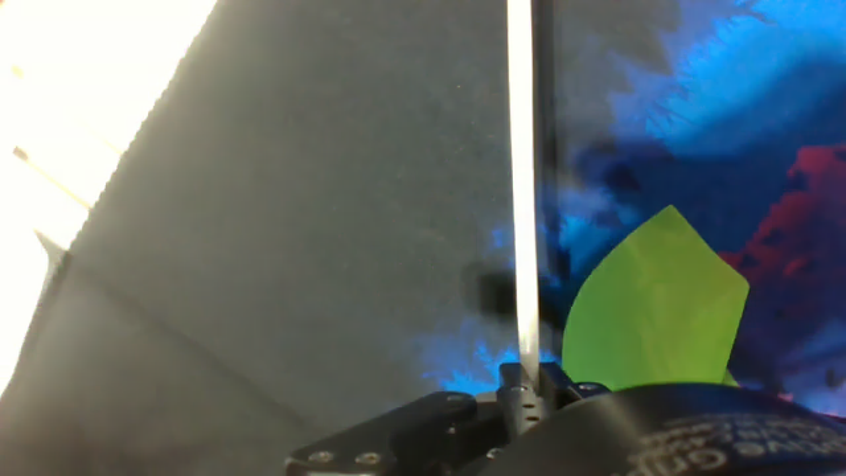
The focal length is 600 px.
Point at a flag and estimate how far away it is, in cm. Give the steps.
Location: (657, 311)
Edges: (581, 289), (742, 312)
Size in the image = √((742 − 581)² + (312 − 289)²) = 163 px
Real size ≈ 10.0 cm
Distance = focal length × real size ÷ size in the image = 600 × 10.0 ÷ 163 = 36.8 cm
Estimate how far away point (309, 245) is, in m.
0.389
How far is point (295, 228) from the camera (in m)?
0.387
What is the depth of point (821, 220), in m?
0.355
